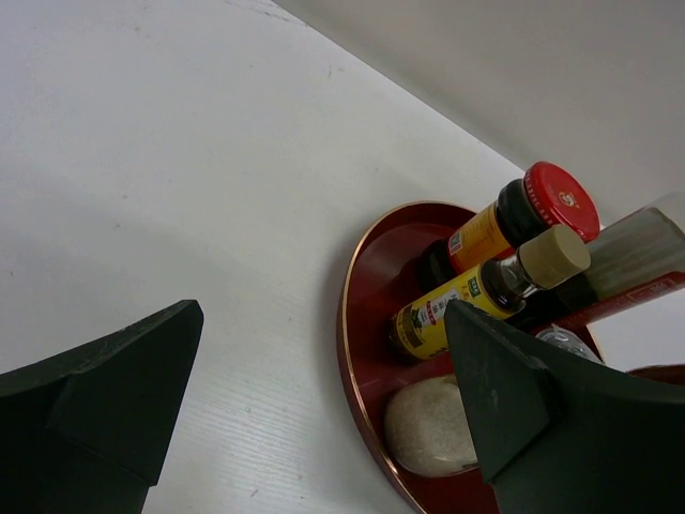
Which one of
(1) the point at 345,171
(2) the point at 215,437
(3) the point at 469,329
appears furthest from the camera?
(1) the point at 345,171

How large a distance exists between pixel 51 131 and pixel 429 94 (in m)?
0.46

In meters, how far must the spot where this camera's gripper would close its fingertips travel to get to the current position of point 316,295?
0.17

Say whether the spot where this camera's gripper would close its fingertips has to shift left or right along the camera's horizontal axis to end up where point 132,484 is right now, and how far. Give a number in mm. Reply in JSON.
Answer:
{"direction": "left", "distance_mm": 45}

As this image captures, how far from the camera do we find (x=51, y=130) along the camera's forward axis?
0.917 ft

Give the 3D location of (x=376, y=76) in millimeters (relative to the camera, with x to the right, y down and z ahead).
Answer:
(52, -232, 516)

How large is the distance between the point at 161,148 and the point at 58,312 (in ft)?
0.47

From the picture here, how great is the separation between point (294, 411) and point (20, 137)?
9.87 inches

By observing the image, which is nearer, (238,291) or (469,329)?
(469,329)

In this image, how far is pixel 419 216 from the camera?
1.310ft

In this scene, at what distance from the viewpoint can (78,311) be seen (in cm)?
23.6

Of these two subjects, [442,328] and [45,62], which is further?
[45,62]

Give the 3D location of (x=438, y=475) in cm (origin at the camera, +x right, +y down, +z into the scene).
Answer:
(6.8, 13.9, 27.0)

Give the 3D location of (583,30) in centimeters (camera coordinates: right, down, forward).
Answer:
(28.5, -26.5, 47.1)

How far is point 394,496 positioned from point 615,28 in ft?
1.75

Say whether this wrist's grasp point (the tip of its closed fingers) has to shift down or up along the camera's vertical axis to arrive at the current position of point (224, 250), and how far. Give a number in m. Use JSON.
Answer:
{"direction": "up", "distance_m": 0.026}

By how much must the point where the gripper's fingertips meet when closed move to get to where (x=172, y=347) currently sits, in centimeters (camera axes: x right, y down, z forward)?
(-4.4, 0.9, -2.3)

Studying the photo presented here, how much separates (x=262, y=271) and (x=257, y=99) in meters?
0.18

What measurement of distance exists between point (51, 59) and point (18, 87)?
0.04 m

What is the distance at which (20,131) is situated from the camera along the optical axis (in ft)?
0.88

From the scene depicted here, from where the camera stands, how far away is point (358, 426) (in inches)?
11.07

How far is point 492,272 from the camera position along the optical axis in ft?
0.81

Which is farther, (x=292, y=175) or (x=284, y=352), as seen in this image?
(x=292, y=175)

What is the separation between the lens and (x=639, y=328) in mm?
536

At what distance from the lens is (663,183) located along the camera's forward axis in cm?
59.5

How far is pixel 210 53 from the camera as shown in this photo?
39.1 cm

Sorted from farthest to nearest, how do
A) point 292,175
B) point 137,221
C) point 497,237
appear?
point 292,175 → point 497,237 → point 137,221
